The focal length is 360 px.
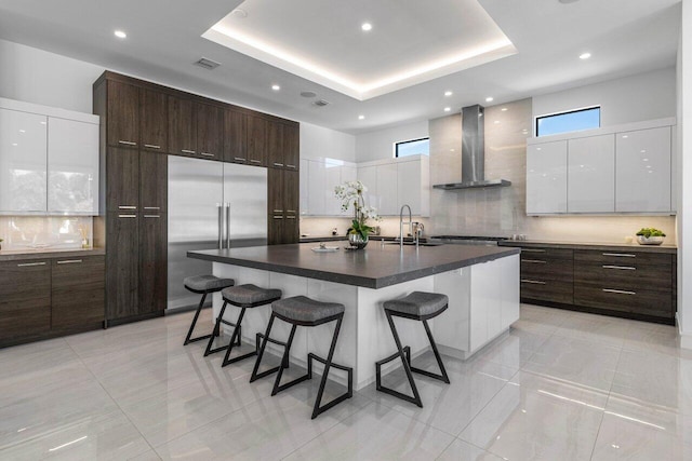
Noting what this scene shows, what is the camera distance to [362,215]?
3.37m

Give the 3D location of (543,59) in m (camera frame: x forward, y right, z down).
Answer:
(4.04, 2.24, -1.94)

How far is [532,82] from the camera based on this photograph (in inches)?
186

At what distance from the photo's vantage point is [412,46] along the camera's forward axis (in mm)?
4125

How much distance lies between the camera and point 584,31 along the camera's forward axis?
11.3 ft

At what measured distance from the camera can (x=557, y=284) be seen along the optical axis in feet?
15.2

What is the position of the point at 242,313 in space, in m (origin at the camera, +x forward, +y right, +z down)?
(2.77, -0.80, 0.65)

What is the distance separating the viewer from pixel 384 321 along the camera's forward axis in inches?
100.0

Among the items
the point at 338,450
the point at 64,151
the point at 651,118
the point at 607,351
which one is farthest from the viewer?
the point at 651,118

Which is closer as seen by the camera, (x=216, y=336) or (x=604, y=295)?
(x=216, y=336)

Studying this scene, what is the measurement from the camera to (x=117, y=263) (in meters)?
3.88

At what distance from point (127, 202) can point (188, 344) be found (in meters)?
1.81

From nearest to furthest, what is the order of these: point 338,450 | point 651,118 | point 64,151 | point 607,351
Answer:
point 338,450, point 607,351, point 64,151, point 651,118

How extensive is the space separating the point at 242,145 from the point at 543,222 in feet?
14.7

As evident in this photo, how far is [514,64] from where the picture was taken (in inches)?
163

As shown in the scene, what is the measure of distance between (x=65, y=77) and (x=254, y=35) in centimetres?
218

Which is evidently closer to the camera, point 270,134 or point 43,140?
point 43,140

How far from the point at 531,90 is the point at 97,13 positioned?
5118 mm

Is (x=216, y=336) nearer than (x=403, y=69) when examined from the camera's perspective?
Yes

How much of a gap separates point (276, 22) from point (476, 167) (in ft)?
12.2

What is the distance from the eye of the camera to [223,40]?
3.67 meters

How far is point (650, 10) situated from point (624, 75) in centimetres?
169

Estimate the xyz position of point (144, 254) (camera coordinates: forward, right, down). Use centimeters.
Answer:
(408, -231, 27)
